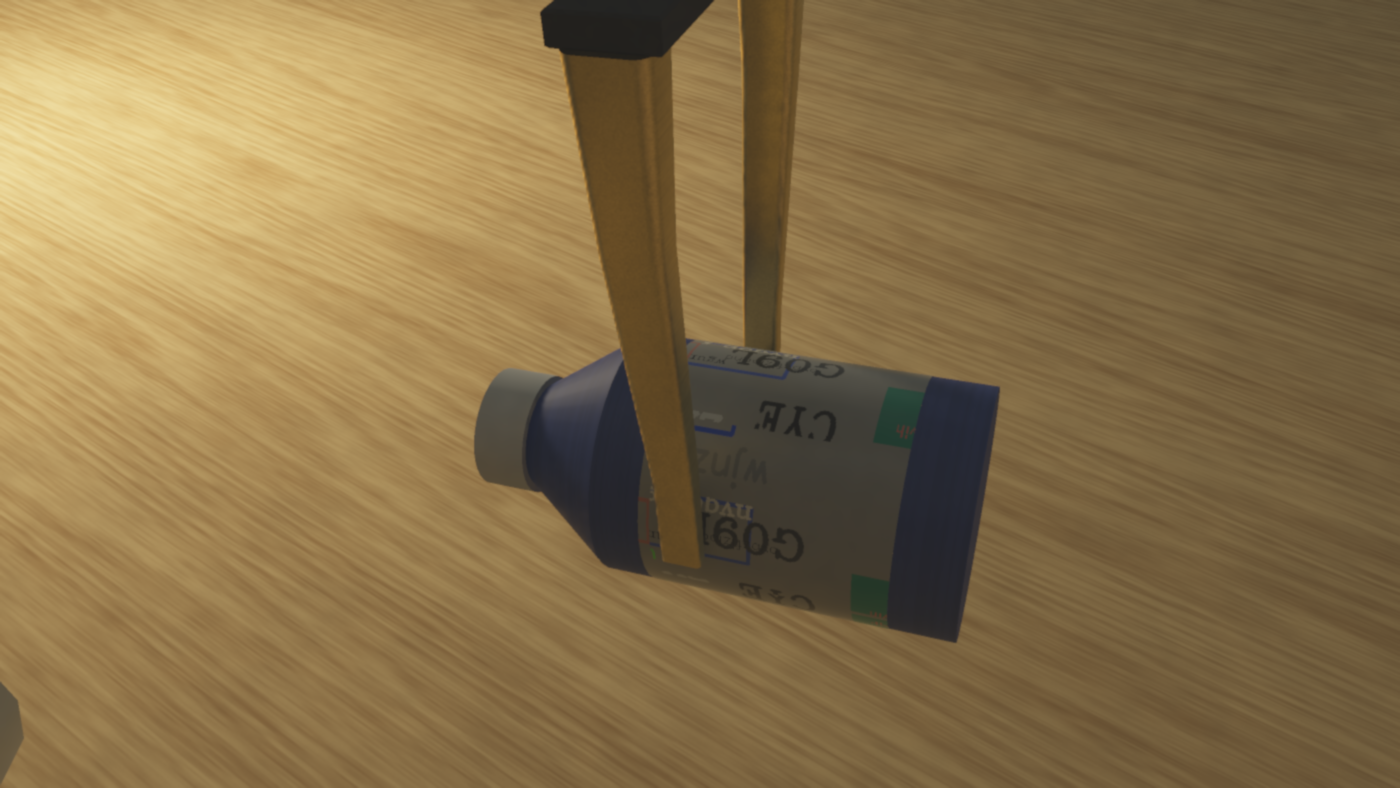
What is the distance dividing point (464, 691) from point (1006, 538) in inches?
13.91

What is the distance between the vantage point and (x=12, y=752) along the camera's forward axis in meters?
0.394

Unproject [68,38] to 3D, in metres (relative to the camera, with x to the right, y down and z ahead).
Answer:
(-0.765, -0.431, 1.374)

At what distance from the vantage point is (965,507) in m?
0.231

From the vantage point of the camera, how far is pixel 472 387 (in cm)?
84.4

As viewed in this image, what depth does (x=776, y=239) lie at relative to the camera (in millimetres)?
270

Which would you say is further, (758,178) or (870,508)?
(758,178)

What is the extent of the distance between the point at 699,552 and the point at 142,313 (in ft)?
2.639

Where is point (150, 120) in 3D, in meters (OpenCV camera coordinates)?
(-0.580, -0.288, 1.197)

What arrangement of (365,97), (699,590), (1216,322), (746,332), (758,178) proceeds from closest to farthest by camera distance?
(758,178)
(746,332)
(699,590)
(1216,322)
(365,97)

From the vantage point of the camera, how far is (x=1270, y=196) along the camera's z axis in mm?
1142

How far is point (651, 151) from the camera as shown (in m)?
0.173

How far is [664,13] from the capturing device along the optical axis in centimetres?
16.1

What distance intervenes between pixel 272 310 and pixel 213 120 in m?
0.399

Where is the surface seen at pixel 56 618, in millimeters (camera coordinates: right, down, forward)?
(-372, 130, 655)

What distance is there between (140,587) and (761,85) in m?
0.578

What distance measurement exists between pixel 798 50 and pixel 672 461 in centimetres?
9.7

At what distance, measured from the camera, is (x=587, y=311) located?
3.057ft

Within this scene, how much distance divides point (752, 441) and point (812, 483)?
16mm

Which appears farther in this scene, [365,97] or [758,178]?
[365,97]

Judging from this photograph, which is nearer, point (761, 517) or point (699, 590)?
point (761, 517)

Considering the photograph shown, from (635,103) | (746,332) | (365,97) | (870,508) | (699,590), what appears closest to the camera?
(635,103)

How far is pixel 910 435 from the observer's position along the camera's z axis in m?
0.238
